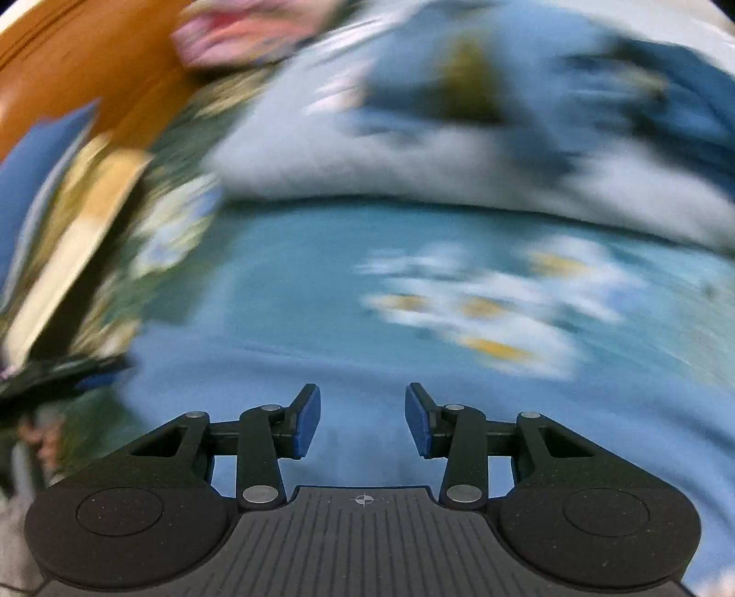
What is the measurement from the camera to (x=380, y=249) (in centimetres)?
32.9

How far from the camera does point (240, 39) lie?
0.632 meters

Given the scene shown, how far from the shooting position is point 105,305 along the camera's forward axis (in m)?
0.461

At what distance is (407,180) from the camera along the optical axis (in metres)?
0.306

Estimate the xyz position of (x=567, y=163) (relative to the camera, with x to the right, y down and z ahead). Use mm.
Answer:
(141, -106, 192)

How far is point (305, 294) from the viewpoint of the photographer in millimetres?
334

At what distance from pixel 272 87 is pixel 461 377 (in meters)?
0.470

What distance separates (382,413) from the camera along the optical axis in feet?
0.851

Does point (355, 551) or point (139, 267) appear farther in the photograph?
point (139, 267)

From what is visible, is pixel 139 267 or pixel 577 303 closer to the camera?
pixel 577 303

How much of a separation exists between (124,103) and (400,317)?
89.2 cm

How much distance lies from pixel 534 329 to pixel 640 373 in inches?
3.88

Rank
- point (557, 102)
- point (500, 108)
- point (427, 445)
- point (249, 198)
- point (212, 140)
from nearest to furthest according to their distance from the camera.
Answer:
point (427, 445) < point (557, 102) < point (500, 108) < point (249, 198) < point (212, 140)

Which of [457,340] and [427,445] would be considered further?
[457,340]

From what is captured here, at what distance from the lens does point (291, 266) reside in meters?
0.354

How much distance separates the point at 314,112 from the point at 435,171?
18.4 centimetres

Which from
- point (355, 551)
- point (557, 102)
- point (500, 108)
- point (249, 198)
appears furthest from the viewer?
point (249, 198)

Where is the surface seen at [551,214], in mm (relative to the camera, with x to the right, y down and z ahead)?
(175, -96, 280)

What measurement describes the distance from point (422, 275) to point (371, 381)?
105 mm

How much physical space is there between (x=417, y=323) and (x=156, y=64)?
980mm

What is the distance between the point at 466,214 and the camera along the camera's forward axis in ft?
1.027

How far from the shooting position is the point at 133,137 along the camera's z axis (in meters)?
0.649

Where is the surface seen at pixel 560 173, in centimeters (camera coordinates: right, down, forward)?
(14.5, -10.6, 20.8)
